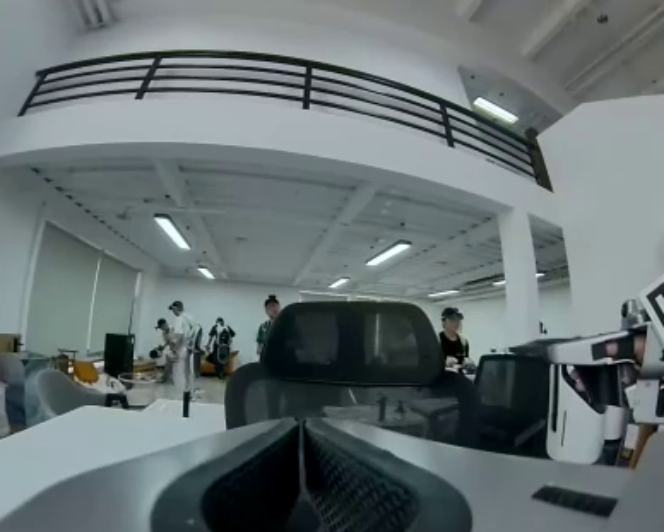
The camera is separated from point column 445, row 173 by 214cm.
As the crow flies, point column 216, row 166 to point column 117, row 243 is 320cm.
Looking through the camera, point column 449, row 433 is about 42cm away.
